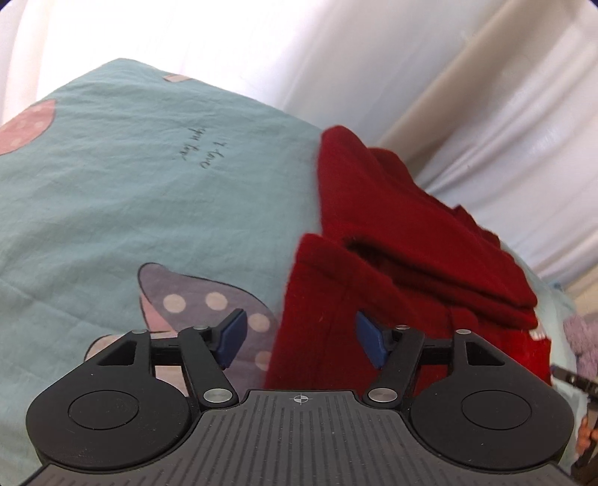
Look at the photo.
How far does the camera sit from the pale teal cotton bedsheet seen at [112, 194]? I'd say 0.202 m.
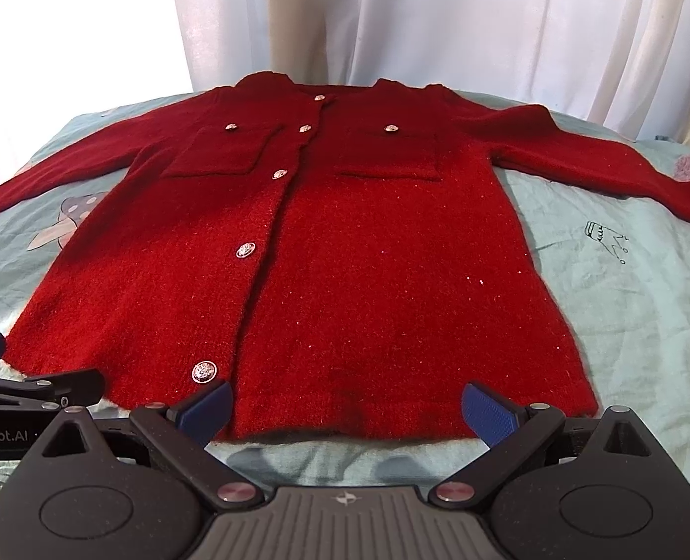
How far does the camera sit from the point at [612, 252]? I'd say 0.283 m.
